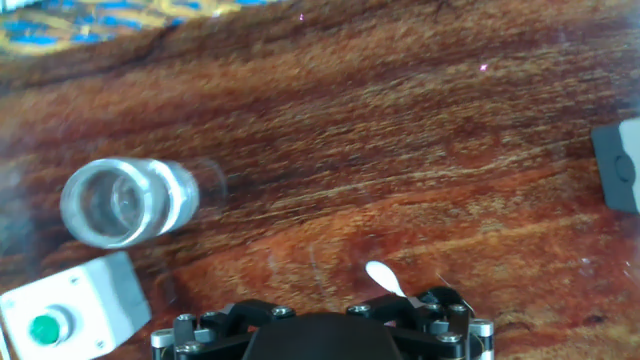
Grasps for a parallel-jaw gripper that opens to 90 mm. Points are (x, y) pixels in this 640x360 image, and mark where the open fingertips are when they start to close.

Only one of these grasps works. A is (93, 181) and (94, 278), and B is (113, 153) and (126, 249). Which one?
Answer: B

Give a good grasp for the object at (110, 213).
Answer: [[119, 145], [136, 255]]

